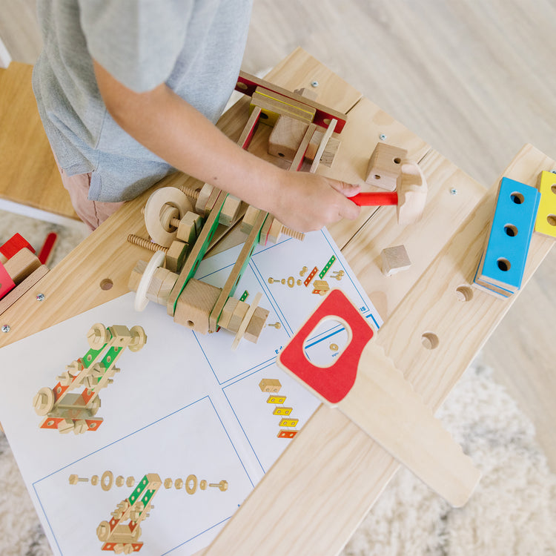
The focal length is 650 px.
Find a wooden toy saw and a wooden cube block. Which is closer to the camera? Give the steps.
Wooden toy saw: at (381, 400), depth ~ 57.3 cm
Wooden cube block: at (196, 305), depth ~ 71.9 cm
Comparison: 57.3 < 71.9
Closer: wooden toy saw
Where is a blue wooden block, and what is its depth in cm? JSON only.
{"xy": [510, 236], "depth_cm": 67.9}
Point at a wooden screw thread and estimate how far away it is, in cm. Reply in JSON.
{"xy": [146, 243], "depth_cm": 76.2}
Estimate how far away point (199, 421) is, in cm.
71.6
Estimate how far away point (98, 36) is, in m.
0.528
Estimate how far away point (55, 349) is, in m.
0.731
